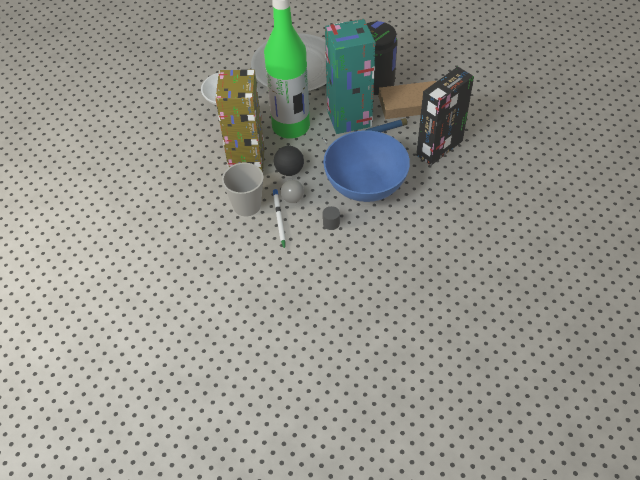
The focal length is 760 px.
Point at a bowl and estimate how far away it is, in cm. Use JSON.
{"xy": [366, 165], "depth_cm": 143.7}
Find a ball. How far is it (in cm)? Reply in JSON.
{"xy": [292, 191], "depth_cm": 136.2}
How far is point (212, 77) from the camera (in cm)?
157.0
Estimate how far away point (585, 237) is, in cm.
133.0
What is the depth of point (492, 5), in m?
1.730
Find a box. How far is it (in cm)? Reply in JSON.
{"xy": [444, 115], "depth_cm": 135.3}
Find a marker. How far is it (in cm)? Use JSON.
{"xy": [389, 125], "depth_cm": 149.0}
